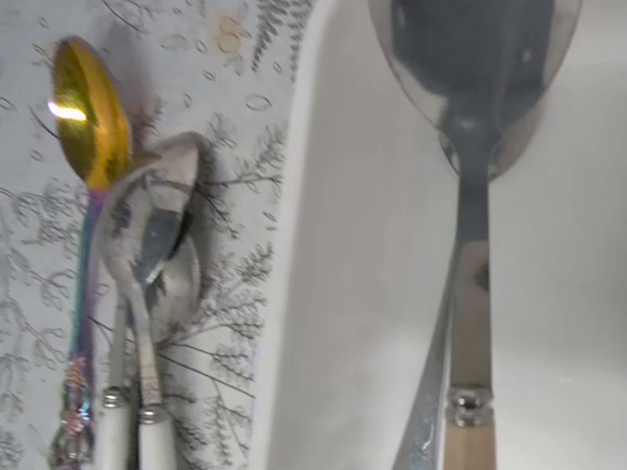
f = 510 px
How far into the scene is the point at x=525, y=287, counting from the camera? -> 16.6 cm
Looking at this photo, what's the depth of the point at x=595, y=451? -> 15.2 cm
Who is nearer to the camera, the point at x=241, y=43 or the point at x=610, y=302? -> the point at x=610, y=302
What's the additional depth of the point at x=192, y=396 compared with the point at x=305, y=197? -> 8.2 cm
